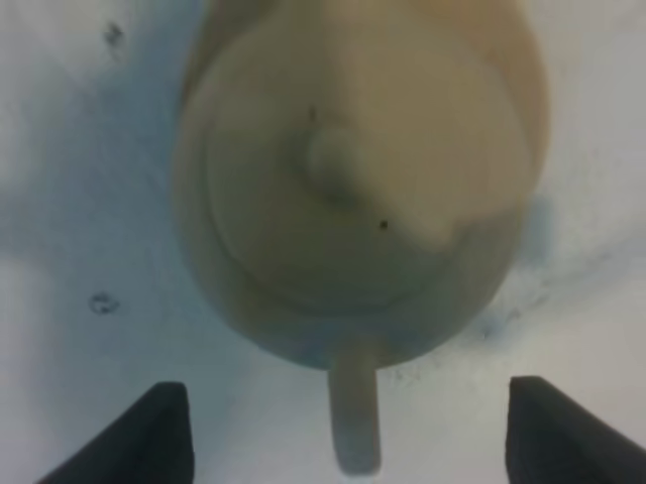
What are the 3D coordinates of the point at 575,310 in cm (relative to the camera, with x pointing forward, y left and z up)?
(18.6, -7.5, -2.0)

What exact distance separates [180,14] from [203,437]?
0.423 feet

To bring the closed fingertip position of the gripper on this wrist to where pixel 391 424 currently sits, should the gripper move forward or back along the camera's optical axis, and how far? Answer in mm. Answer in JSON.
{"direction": "forward", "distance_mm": 70}

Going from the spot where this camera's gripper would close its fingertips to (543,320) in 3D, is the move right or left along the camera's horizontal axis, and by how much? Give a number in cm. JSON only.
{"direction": "right", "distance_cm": 6.2}

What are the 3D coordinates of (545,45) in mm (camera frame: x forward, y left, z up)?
(174, -61, 56)

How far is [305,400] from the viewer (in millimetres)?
193

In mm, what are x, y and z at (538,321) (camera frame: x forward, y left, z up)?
(187, -64, -23)

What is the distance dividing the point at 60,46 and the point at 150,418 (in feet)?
0.414

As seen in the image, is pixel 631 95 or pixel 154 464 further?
pixel 631 95

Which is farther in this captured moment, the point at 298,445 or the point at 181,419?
the point at 298,445

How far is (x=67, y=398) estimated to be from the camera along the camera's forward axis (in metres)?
0.196

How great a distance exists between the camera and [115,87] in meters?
0.181

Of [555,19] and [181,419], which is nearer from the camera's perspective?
[181,419]

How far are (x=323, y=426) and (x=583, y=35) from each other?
0.138 m

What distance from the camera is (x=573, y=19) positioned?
173 mm

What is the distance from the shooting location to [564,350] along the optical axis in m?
0.188

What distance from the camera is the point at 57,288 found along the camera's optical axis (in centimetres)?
19.0

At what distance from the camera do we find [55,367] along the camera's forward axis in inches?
7.64

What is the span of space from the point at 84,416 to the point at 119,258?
5.3 centimetres

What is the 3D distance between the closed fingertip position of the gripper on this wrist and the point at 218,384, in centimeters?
8.1

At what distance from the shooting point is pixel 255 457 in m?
0.196

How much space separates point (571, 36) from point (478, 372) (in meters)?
0.102

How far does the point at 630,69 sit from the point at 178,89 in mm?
129

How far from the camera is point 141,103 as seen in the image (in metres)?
0.182

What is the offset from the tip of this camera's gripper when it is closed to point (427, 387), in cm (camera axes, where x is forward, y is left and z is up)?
(6.8, -2.7, -1.4)
